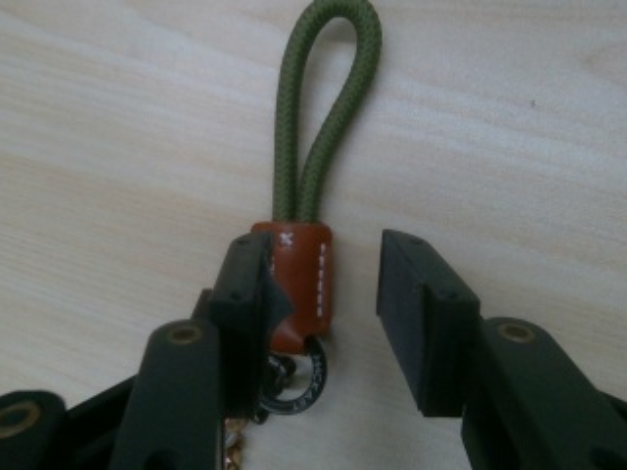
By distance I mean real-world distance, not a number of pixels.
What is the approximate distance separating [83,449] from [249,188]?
0.097 metres

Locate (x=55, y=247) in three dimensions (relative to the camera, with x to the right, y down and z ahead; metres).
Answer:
(-0.099, 0.005, 0.158)

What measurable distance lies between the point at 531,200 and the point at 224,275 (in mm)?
96

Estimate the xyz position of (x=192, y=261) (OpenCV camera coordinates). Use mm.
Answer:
(-43, 9, 148)

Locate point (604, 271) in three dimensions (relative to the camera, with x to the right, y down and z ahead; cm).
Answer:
(8.2, 1.0, 12.6)

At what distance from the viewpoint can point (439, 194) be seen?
133mm

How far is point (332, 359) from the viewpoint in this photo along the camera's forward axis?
0.462ft

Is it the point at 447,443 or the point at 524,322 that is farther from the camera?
the point at 447,443

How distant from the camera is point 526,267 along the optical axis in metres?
0.129

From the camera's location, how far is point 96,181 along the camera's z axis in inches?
6.03

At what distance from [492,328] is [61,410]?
6.6 cm

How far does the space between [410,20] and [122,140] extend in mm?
105

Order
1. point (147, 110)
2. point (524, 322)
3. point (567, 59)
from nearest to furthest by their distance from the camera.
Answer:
point (524, 322)
point (567, 59)
point (147, 110)

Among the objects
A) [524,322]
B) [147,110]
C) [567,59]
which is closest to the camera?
[524,322]

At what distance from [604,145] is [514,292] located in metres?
0.048

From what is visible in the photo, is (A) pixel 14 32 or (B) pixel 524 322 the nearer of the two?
(B) pixel 524 322

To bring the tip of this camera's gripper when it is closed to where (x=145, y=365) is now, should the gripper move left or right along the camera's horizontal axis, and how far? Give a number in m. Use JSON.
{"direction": "left", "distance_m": 0.026}

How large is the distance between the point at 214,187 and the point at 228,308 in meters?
0.083

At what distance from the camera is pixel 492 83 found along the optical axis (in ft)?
0.421

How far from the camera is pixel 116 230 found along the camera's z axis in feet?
0.501

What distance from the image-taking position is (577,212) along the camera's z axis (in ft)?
0.414

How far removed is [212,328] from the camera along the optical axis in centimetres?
7.0

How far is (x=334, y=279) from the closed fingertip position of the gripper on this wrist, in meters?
0.029

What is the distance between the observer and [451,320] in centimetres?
7.2

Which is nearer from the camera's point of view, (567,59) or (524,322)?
(524,322)

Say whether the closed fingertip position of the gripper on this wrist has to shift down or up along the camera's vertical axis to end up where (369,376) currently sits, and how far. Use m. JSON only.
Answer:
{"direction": "down", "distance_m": 0.039}

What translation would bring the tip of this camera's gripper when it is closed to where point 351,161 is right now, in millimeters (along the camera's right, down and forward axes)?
(10, -30, 24)
